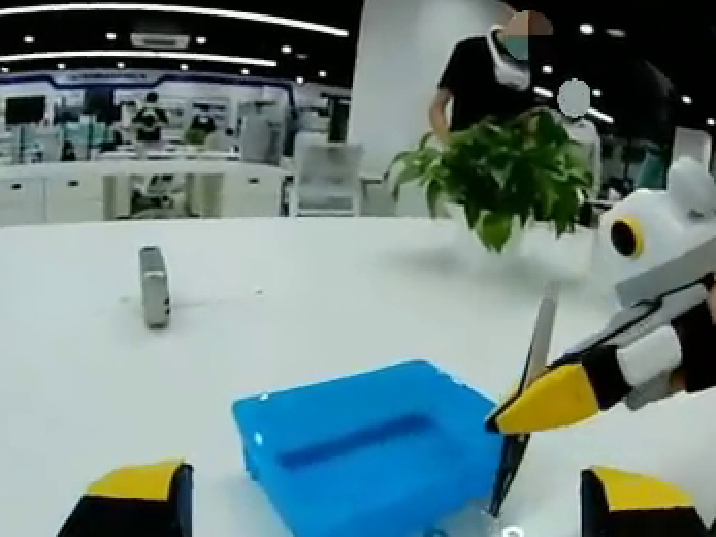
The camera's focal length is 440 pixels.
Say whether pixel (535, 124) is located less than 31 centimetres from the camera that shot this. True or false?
false
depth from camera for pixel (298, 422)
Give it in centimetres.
29.4 centimetres or so.
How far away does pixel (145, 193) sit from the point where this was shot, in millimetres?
About 3706 millimetres.
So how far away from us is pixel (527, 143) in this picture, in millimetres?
Depth: 720 millimetres.
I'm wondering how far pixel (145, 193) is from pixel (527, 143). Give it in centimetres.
Estimated: 380.0 centimetres.
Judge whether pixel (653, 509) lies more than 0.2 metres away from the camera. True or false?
false
